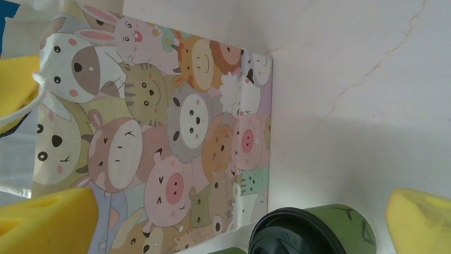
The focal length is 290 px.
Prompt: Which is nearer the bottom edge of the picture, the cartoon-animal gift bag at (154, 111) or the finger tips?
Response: The finger tips.

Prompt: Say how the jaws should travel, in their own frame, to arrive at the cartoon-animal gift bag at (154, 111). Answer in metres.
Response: 0.072 m left, 0.048 m down, 0.145 m forward.

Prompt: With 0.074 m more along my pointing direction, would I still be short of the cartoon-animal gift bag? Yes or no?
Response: Yes.

